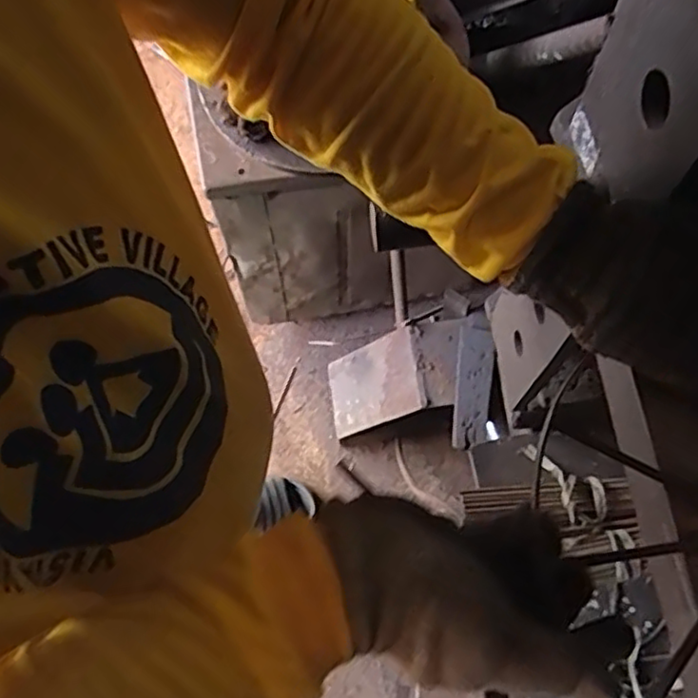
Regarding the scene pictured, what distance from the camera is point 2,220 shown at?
207 millimetres

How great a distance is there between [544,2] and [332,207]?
17.28 inches

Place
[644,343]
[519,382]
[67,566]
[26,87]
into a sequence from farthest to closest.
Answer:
[519,382]
[644,343]
[67,566]
[26,87]

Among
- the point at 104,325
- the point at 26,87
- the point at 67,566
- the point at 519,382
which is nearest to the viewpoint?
the point at 26,87

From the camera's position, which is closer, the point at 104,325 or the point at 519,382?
the point at 104,325

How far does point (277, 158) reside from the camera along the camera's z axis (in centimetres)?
55.4

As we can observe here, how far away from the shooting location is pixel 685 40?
327mm

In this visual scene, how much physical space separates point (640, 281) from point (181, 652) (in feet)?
0.89

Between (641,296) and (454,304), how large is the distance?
0.83 meters

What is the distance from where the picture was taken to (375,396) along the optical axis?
119.4cm

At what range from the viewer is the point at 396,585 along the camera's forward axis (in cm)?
27.6

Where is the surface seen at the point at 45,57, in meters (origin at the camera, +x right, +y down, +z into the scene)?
(-0.102, -0.098, 0.220)

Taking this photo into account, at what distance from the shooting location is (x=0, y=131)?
8.07 inches

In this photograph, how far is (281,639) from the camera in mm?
269

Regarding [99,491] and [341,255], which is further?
[341,255]

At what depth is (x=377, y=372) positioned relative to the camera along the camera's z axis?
1.20 meters

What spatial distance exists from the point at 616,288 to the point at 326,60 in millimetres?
185

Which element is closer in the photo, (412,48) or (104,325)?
(104,325)

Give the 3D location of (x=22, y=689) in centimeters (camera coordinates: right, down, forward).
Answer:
(-13.4, 14.0, 26.8)

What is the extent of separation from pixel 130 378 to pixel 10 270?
7.9cm

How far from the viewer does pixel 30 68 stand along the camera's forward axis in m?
0.21

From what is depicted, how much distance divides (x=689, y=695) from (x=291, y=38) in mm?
857

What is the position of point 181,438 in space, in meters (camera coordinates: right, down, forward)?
(-0.080, 0.043, 0.313)
